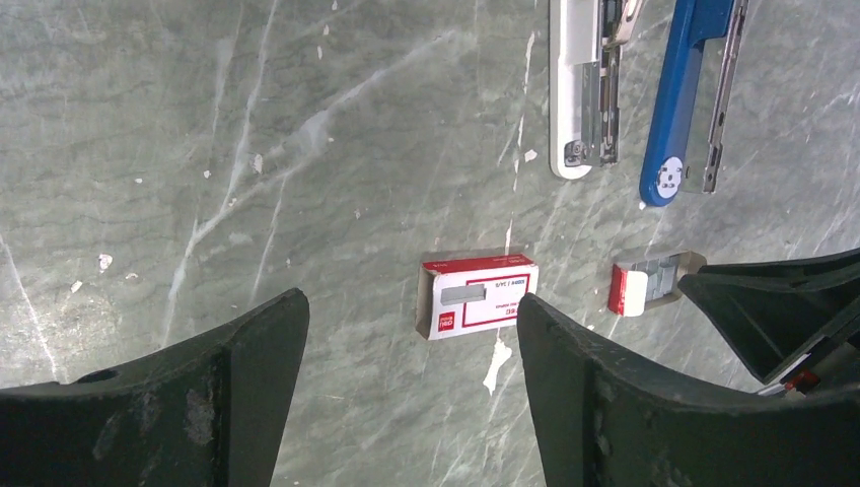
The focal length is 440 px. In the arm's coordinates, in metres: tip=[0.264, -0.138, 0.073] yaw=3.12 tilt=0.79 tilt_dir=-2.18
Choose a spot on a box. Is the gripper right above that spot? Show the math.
Box: pixel (473, 289)
Going straight down, the gripper lands at: (345, 249)
Error right in the image ≈ 0.065 m
Error up in the image ≈ -0.027 m
Image right, in the arm's axes = (cos(yaw), sin(yaw)) = (cos(3.12), sin(3.12)) = (-1.000, 0.022)
Image up, in the arm's axes = (-sin(yaw), cos(yaw)) = (-0.022, -1.000)
Move = error right × image right + error up × image up = 0.065 × (-1.000, 0.022) + (-0.027) × (-0.022, -1.000) = (-0.064, 0.028) m
New position = tip + move = (0.264, -0.138) + (-0.064, 0.028) = (0.200, -0.110) m
Distance to move = √((-0.064)² + 0.028²) = 0.070 m
Lined up (within 0.02 m)? 0.070 ≥ 0.02, so no
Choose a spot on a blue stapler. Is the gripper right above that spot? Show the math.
Blue stapler: pixel (672, 177)
Going straight down, the gripper lands at: (345, 249)
Error right in the image ≈ 0.230 m
Error up in the image ≈ 0.026 m
Image right, in the arm's axes = (cos(yaw), sin(yaw)) = (cos(3.12), sin(3.12)) = (-1.000, 0.022)
Image up, in the arm's axes = (-sin(yaw), cos(yaw)) = (-0.022, -1.000)
Move = error right × image right + error up × image up = 0.230 × (-1.000, 0.022) + 0.026 × (-0.022, -1.000) = (-0.231, -0.021) m
New position = tip + move = (0.264, -0.138) + (-0.231, -0.021) = (0.033, -0.159) m
Distance to move = √((-0.231)² + (-0.021)²) = 0.232 m
Lined up (within 0.02 m)? 0.232 ≥ 0.02, so no
